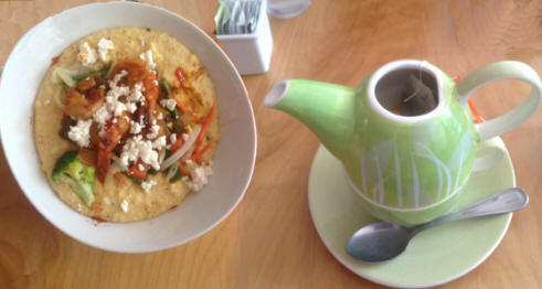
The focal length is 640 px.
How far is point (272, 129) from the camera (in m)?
0.572
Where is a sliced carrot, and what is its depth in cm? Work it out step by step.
Location: (205, 126)
Edges: (197, 148), (214, 104)
Size in the image = √((214 - 197)² + (148 - 104)²) = 47 px
Physical size ≈ 3.9 cm
Depth = focal length · physical size / size in the image = 640 · 3.9 / 47 = 53.1 cm
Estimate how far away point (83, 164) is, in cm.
51.1
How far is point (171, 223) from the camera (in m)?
0.505
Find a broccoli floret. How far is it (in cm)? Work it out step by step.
Location: (75, 175)
Edges: (61, 157), (94, 199)
Size in the image = √((94 - 61)² + (199 - 157)²) = 53 px
Physical size ≈ 4.2 cm
Depth = focal length · physical size / size in the image = 640 · 4.2 / 53 = 50.7 cm
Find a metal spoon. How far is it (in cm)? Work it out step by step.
Location: (400, 236)
Edges: (347, 252), (528, 196)
Size in the image = √((528 - 347)² + (252 - 196)²) = 189 px
Physical size ≈ 14.2 cm
Depth = focal length · physical size / size in the image = 640 · 14.2 / 189 = 48.1 cm
